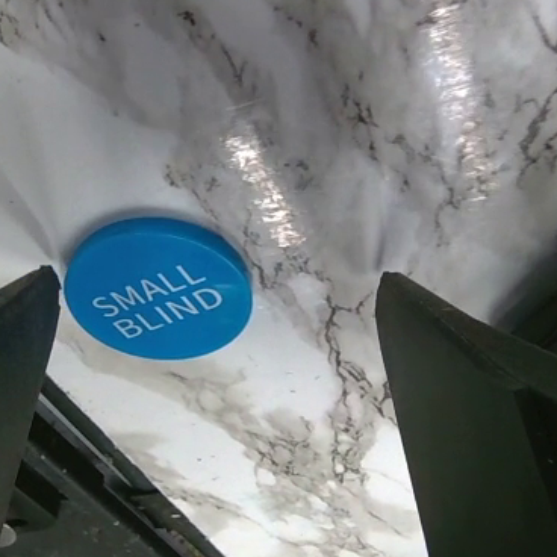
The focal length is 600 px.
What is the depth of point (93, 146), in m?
0.133
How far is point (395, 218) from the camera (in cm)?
14.4
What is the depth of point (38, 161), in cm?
13.6
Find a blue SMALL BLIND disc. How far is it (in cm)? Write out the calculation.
Pixel: (158, 288)
Edges: (64, 289), (252, 289)
Size in the image = 252 - 64 = 188 px
True size ~ 4.9 cm
Distance from the camera = focal length * true size / size in the image = 600 * 4.9 / 188 = 15.6 cm
